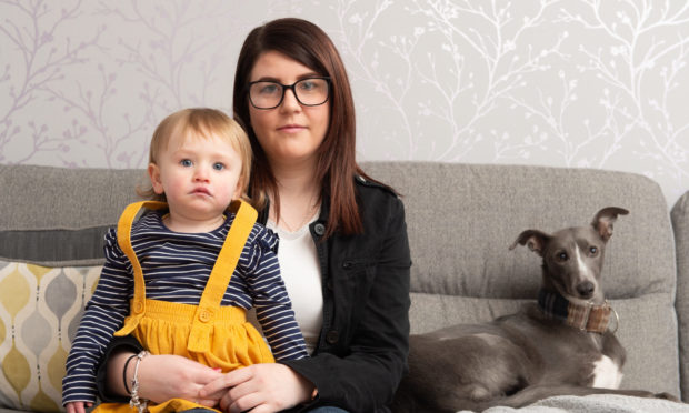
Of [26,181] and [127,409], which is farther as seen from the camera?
[26,181]

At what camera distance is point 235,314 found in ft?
4.50

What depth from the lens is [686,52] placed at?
2.26 m

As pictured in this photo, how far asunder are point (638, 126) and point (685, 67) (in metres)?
0.25

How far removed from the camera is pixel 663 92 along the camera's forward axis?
7.48ft

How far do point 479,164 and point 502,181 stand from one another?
0.34ft

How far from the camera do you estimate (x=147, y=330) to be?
4.40 feet

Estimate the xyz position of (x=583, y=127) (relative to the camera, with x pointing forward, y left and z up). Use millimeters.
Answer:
(2320, -862, 286)

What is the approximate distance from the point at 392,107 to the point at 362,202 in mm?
896

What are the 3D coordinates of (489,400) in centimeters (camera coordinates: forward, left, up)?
(162, -36, -49)

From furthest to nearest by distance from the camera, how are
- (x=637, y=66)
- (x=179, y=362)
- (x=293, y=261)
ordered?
(x=637, y=66) → (x=293, y=261) → (x=179, y=362)

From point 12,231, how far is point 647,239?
6.18 feet

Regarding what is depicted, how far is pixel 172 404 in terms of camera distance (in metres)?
1.25

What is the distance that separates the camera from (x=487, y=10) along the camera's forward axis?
2311 mm

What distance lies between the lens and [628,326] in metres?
1.88

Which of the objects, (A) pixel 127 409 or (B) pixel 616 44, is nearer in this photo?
(A) pixel 127 409

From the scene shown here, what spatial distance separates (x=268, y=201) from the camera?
5.16 ft

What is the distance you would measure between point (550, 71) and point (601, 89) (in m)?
0.19

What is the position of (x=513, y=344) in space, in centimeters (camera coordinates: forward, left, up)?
(173, -45, -37)

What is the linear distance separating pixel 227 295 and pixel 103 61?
1481 millimetres

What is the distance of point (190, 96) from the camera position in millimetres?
2439

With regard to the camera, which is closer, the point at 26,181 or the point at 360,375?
the point at 360,375

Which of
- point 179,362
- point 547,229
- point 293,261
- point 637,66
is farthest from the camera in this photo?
point 637,66
